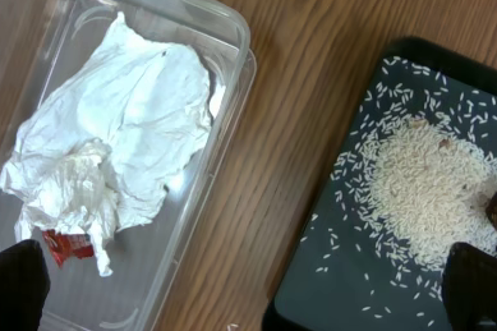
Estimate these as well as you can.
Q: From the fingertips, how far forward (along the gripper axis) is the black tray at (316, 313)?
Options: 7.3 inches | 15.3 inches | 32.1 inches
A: 7.3 inches
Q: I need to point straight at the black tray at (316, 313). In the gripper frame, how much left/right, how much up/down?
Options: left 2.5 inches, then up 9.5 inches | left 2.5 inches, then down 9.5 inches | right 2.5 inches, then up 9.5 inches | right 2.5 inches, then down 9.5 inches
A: right 2.5 inches, then down 9.5 inches
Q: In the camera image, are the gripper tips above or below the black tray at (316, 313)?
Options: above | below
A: above
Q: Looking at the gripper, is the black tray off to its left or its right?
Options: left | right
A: right
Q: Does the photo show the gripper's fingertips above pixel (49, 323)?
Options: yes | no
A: yes
